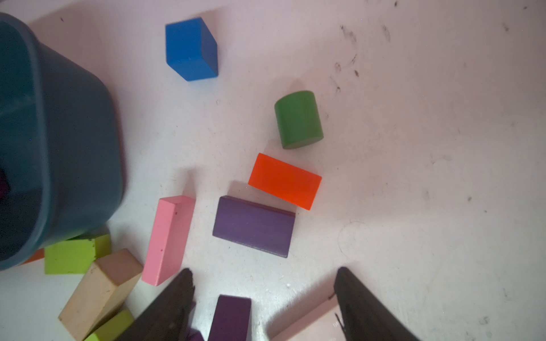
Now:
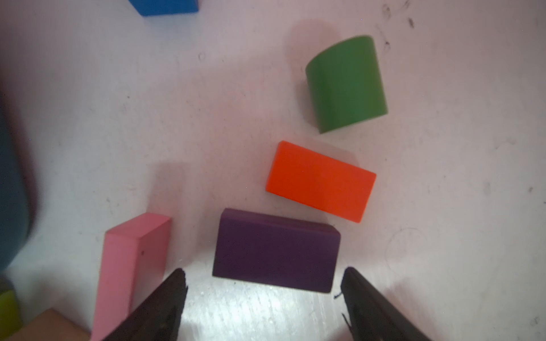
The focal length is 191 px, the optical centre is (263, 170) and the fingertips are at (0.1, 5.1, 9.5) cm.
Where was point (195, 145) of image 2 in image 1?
[211, 155]
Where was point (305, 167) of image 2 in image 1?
[273, 170]
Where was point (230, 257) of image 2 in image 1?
[224, 225]
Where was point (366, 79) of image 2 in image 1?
[305, 116]
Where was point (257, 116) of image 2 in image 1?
[249, 137]
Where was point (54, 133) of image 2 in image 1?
[138, 146]
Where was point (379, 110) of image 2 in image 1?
[317, 135]
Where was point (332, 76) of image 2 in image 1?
[285, 114]
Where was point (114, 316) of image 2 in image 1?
[157, 254]
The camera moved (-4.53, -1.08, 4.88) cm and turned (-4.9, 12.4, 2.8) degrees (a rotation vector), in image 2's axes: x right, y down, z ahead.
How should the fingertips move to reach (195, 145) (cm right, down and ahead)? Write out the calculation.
In image 1: (211, 155)
Lens distortion: small
Corrected for the turn = (211, 155) rotated by (4.9, -12.4, -2.8) degrees = (161, 140)
Parallax in x = 161 - 195 = -34 px
Pixels from centre = 161 - 263 = -102 px
Depth = (focal length · move right - pixels from centre · move ahead) / parallax = (191 · (-4.53) - (-102) · 4.88) / (-34) = (-865.23 - (-497.76)) / (-34) = -367.47 / (-34) = 10.8 cm
Right of the camera = (x - centre x) · depth / focal length = (195 - 263) · 10.8 / 191 = -3.8 cm
Down from the camera = (y - centre y) · depth / focal length = (145 - 170) · 10.8 / 191 = -1.4 cm
Offset = (right, down, depth) - fingertips = (-3.8, -1.4, 10.8) - (0.1, 5.1, 9.5) = (-3.9, -6.5, 1.3) cm
Between the fingers? no
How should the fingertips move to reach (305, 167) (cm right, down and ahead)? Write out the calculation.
In image 1: (273, 170)
Lens distortion: small
Corrected for the turn = (273, 170) rotated by (4.9, -12.4, -2.8) degrees = (231, 154)
Parallax in x = 231 - 305 = -74 px
Pixels from centre = 231 - 263 = -32 px
Depth = (focal length · move right - pixels from centre · move ahead) / parallax = (191 · (-4.53) - (-32) · 4.88) / (-74) = (-865.23 - (-156.16)) / (-74) = -709.07 / (-74) = 9.6 cm
Right of the camera = (x - centre x) · depth / focal length = (305 - 263) · 9.6 / 191 = 2.1 cm
Down from the camera = (y - centre y) · depth / focal length = (167 - 170) · 9.6 / 191 = -0.2 cm
Offset = (right, down, depth) - fingertips = (2.1, -0.2, 9.6) - (0.1, 5.1, 9.5) = (2.0, -5.3, 0.1) cm
Between the fingers? no
